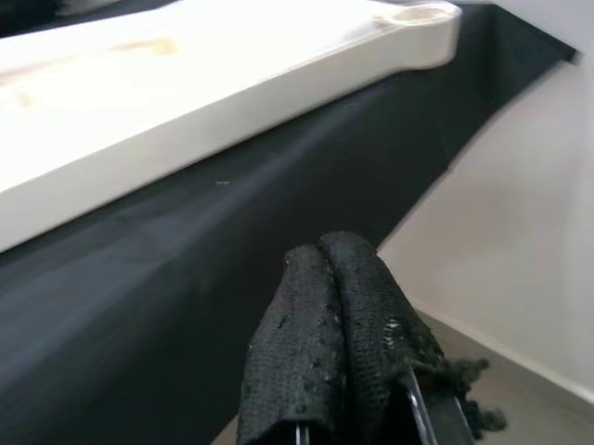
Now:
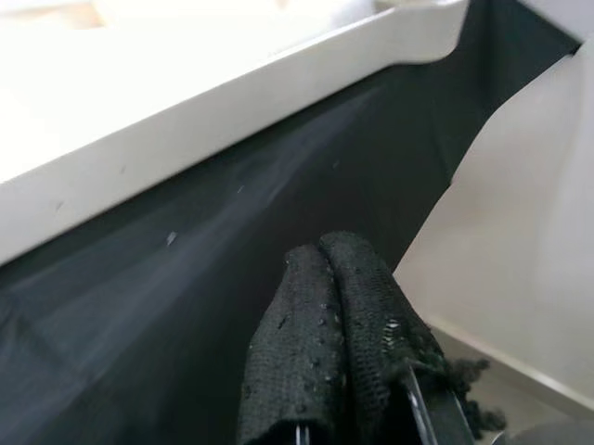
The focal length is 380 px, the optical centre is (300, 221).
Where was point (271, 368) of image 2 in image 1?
on the gripper
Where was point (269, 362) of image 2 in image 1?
on the gripper
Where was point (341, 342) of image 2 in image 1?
on the gripper
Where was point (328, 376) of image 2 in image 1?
on the gripper
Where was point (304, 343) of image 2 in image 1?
on the gripper
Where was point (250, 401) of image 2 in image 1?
on the gripper
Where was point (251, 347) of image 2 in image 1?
on the gripper
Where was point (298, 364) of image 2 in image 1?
on the gripper
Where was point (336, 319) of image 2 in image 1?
on the gripper
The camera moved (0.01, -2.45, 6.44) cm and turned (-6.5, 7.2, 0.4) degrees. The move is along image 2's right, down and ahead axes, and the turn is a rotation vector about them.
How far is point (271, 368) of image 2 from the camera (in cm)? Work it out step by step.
Match in image 1: it moves with the camera, so can't triangulate
Depth ≈ 5.8 cm
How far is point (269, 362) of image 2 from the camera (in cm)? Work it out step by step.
Match in image 1: it moves with the camera, so can't triangulate
Depth ≈ 5.9 cm
